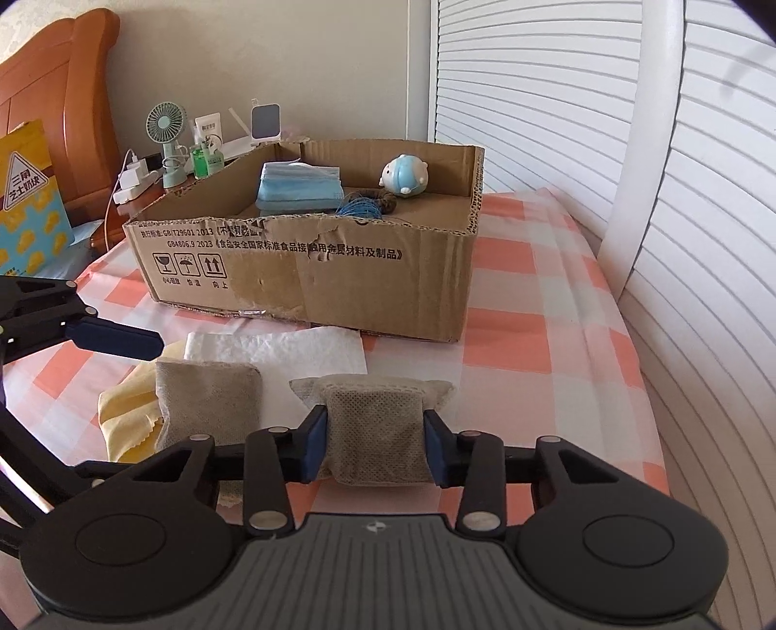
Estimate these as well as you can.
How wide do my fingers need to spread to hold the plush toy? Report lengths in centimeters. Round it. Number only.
5
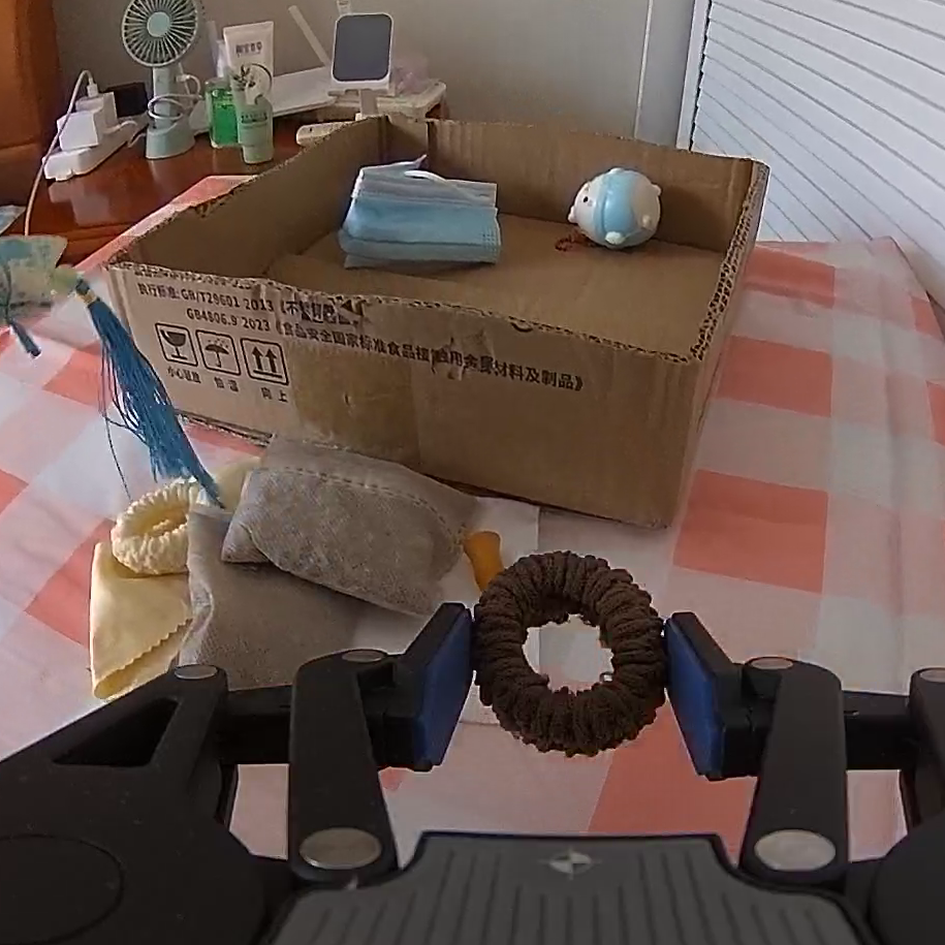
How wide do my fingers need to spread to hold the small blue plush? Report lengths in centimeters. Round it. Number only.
5
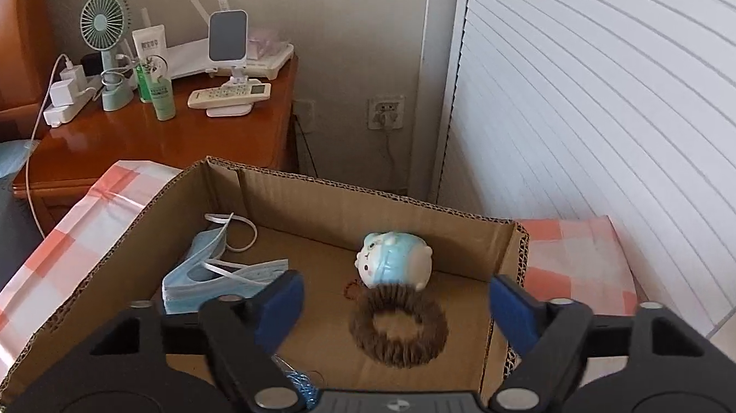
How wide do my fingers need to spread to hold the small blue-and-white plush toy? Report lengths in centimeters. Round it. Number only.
3
